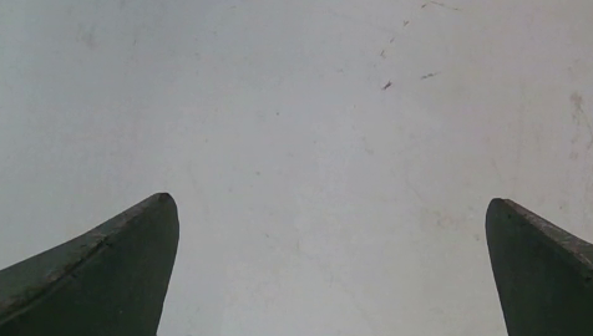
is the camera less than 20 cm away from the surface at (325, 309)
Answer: No.
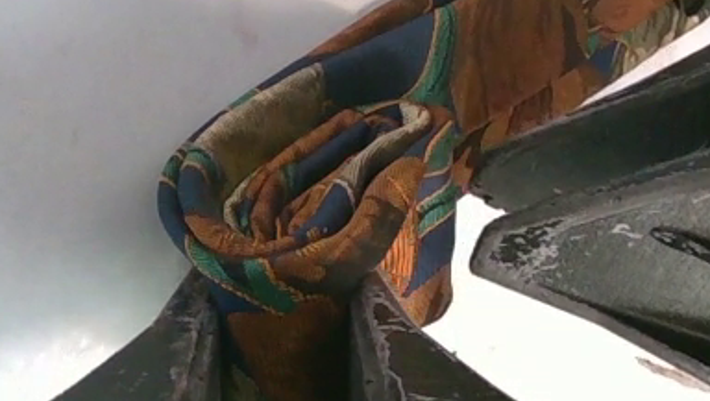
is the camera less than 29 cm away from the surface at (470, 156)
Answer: Yes.
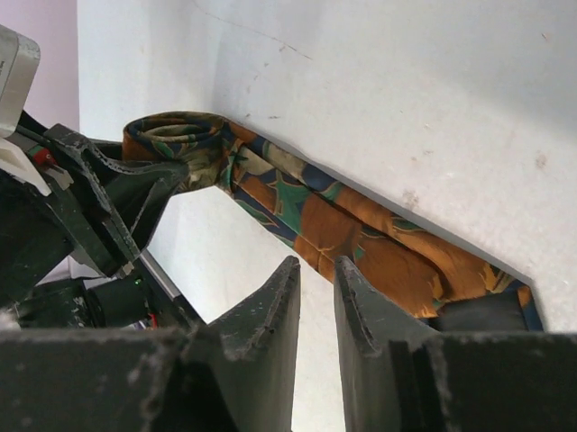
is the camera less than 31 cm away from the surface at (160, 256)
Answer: No.
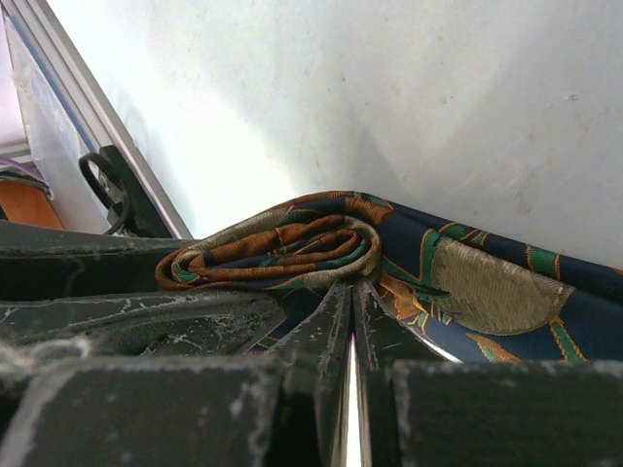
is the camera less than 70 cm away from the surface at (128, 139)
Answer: Yes.
